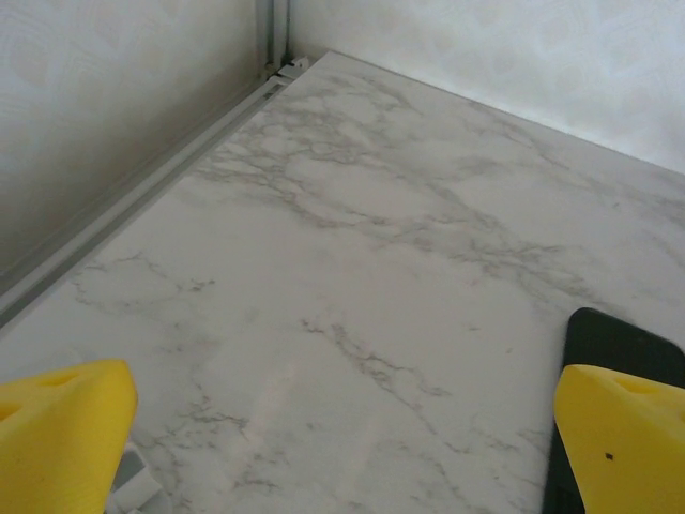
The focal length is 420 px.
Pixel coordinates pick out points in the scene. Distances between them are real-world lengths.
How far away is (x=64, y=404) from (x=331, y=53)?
0.485m

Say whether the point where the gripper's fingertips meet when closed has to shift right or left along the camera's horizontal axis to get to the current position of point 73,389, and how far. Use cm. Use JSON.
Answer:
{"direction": "left", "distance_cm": 5.0}

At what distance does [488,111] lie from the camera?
44.3cm

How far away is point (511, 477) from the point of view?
0.715 feet

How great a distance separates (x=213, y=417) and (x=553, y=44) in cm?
42.0

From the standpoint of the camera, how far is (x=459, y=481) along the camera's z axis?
8.41 inches

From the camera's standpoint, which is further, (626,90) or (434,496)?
(626,90)

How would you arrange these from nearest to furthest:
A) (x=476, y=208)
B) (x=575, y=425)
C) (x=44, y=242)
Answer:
(x=575, y=425), (x=44, y=242), (x=476, y=208)

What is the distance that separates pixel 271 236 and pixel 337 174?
88 millimetres

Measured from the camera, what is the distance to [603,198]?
374 mm

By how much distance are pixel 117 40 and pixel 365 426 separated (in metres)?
0.312

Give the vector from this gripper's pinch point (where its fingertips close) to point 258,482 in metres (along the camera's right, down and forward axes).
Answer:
(-0.041, 0.081, 0.107)

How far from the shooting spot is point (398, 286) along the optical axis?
0.938 ft

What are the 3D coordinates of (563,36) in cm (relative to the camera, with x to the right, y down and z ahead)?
(20.3, -19.9, 37.8)

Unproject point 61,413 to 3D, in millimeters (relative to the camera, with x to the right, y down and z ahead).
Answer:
(-49, 28, 72)

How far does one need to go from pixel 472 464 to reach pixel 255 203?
22.4cm

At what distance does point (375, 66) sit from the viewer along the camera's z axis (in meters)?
0.474

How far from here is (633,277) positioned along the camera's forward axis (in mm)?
318

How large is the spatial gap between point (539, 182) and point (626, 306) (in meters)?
0.132

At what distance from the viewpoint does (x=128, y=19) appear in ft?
0.992

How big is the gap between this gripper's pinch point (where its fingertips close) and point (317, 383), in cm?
14.9

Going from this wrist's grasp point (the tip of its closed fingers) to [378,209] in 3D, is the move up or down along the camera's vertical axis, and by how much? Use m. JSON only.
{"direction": "up", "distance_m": 0.066}

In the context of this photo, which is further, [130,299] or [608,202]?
[608,202]

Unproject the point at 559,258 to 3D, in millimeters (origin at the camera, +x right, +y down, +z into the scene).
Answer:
(168, 3, 321)

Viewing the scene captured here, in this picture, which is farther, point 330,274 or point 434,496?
point 330,274

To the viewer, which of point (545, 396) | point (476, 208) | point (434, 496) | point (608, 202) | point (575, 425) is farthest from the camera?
point (608, 202)

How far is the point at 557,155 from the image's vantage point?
0.407m
